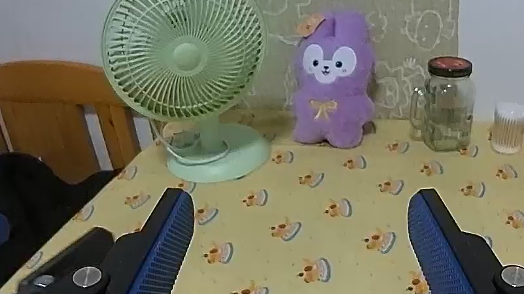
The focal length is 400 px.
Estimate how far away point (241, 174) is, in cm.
60.4
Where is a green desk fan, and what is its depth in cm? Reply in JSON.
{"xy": [184, 36], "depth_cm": 47.2}
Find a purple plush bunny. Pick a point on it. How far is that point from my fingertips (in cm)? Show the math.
Where the fingertips would meet: pixel (303, 204), depth ≈ 12.9 cm
Purple plush bunny: pixel (333, 106), depth ≈ 64.3 cm
Forward = object depth - fingertip depth = 64.3 - 12.9 = 51.4 cm
Right of the fingertips ≈ 5.3 cm
Down from the fingertips ≈ -1.5 cm
Distance = √(forward² + right² + down²) = √(51.4² + 5.3² + (-1.5)²) = 51.7 cm
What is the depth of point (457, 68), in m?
0.573
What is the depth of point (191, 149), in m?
0.635
